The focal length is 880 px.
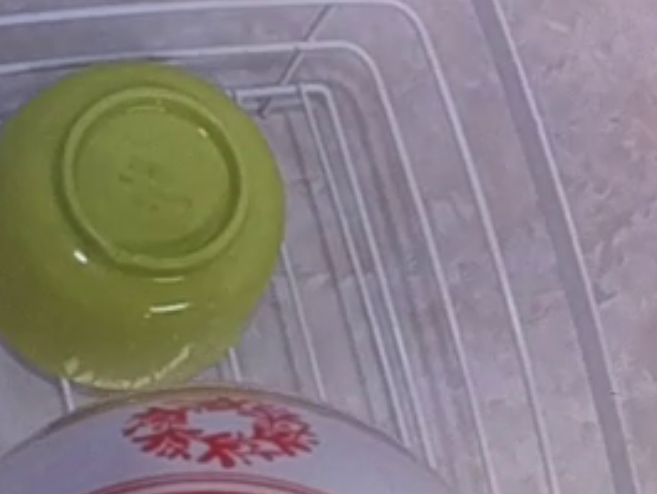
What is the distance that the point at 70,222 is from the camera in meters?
0.243

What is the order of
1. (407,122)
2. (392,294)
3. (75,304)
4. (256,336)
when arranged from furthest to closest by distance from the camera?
(407,122)
(392,294)
(256,336)
(75,304)

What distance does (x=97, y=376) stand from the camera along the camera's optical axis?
0.885 feet

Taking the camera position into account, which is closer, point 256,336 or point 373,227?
point 256,336

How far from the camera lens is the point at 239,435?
0.388ft

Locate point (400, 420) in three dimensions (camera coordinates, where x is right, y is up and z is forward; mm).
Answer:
(31, -71, 360)

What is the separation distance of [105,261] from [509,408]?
217mm

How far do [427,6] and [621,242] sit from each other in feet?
0.519

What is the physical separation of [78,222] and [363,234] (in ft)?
0.521

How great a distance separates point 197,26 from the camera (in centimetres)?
36.5

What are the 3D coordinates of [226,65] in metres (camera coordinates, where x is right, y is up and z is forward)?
(-0.042, 0.077, 0.367)

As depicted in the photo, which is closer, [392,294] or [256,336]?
[256,336]

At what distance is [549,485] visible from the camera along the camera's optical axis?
0.389 m

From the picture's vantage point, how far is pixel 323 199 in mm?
371

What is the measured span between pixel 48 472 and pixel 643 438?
377 millimetres

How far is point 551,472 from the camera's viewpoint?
39.0 cm

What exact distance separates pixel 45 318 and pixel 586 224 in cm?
29.2

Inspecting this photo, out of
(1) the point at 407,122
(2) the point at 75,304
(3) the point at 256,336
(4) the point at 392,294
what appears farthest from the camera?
(1) the point at 407,122

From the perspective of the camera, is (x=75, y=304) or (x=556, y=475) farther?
(x=556, y=475)

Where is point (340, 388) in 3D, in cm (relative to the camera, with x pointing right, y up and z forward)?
(0.5, -5.7, 35.1)

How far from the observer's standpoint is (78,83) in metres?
0.260

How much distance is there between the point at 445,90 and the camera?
1.339ft

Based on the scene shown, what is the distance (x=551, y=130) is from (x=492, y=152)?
0.155 ft
